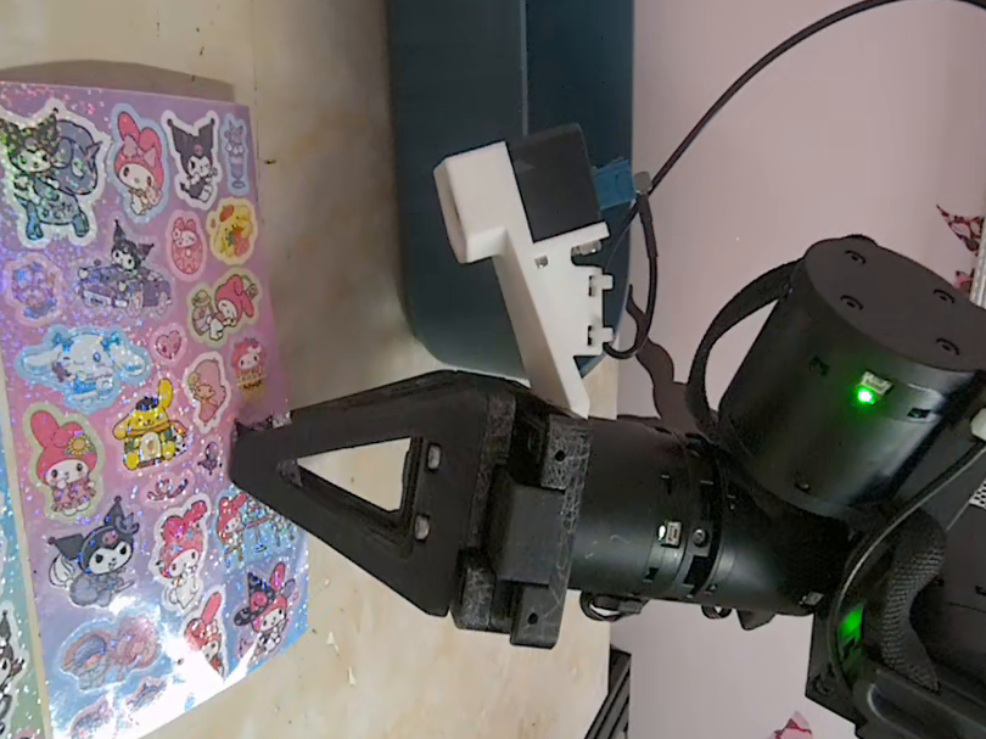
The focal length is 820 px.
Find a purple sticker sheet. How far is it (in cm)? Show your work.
Location: (134, 317)
Edges: (106, 90), (184, 710)
Size in pixels = √((184 − 106)² + (710 − 90)²) = 625 px
Physical size ≈ 17.2 cm
Distance from the camera = focal length × physical size ÷ size in pixels = 820 × 17.2 ÷ 625 = 22.6 cm
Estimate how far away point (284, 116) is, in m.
0.281
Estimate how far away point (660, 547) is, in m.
0.258
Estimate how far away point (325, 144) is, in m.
0.303
